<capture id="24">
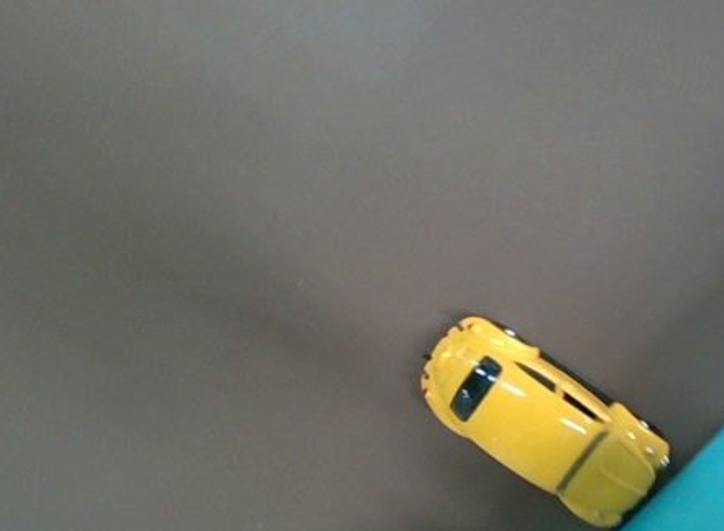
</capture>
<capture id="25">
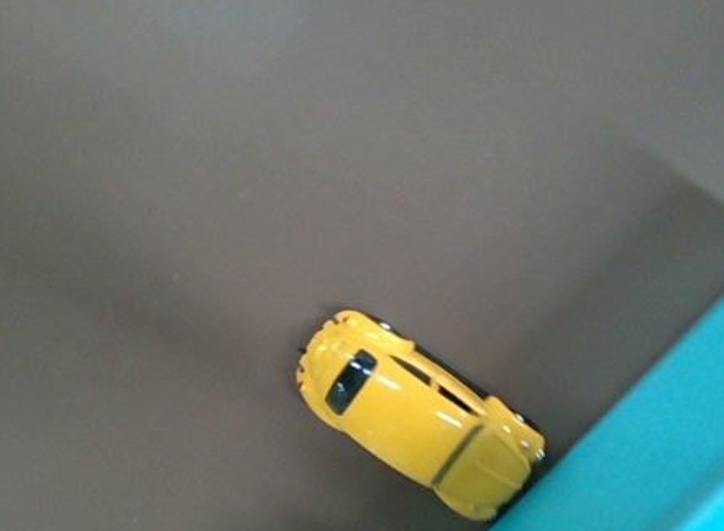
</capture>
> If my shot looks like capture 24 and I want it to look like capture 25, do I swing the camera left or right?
right
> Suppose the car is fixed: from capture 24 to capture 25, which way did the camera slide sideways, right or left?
right
